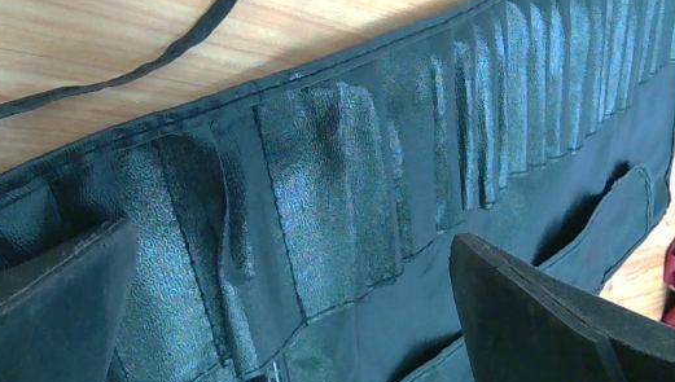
<question>Am I right that pixel (130,194) is closer to the camera than pixel (572,298), or not? (Y/N)</question>
<answer>N</answer>
<question>depth of pixel (184,8)
Reply in plain English.</question>
<answer>Pixel (184,8) sits about 140 mm away.</answer>
<question>Estimate depth: pixel (411,86). Reply in plain English.</question>
<answer>I'd estimate 201 mm.</answer>
<question>Check whether the distance from the camera to pixel (407,25) is below 100 mm. (Y/N)</question>
<answer>N</answer>
<question>Measure how far pixel (130,194) and pixel (411,86) are from each other. Reply in plain English.</question>
<answer>Roughly 107 mm in a straight line.</answer>
<question>Is it more than 200 mm from the camera to pixel (614,31)? (Y/N)</question>
<answer>Y</answer>
<question>What's the distance between pixel (503,267) and pixel (572,298)? Reply in plain English.</question>
<answer>It comes to 20 mm.</answer>
<question>Pixel (503,267) — depth? Reply in plain English.</question>
<answer>Maybe 119 mm.</answer>
